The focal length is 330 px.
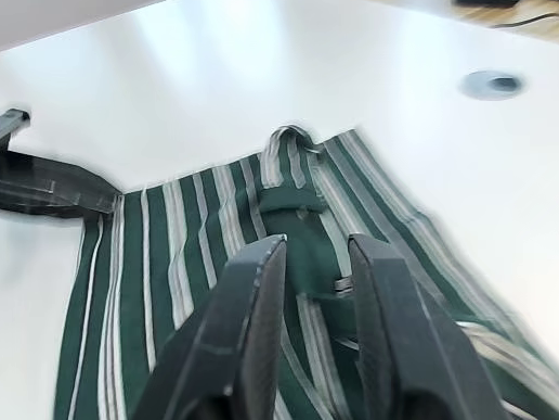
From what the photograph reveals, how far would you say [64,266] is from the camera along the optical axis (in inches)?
10.13

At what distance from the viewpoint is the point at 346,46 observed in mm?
450

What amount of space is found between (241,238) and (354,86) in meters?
0.236

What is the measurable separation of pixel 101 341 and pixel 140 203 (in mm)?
121

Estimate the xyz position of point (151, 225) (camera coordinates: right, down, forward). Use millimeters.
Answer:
(-98, 12, 264)

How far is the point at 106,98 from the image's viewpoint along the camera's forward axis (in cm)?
47.9

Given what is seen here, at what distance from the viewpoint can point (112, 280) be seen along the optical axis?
0.766 feet

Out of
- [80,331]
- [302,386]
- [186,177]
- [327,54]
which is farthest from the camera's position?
[327,54]

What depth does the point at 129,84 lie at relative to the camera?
1.634 ft

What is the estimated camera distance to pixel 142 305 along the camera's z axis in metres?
0.212

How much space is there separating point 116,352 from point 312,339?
116 millimetres

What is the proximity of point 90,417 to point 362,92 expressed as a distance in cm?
34.8

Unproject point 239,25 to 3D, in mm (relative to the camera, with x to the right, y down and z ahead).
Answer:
(-65, -312, 596)

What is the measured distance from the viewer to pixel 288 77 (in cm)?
41.7

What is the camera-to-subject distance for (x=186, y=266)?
0.224 m

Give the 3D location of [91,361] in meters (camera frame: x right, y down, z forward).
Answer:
(-0.108, 0.088, 0.194)

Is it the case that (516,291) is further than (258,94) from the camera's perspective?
No

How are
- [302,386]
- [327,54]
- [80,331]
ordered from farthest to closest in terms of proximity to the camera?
[327,54]
[80,331]
[302,386]

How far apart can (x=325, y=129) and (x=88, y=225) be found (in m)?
0.220

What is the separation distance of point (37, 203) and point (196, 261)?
10.2cm

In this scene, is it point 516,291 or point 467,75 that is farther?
point 467,75

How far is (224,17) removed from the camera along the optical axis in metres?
0.645

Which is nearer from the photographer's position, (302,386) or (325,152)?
(302,386)
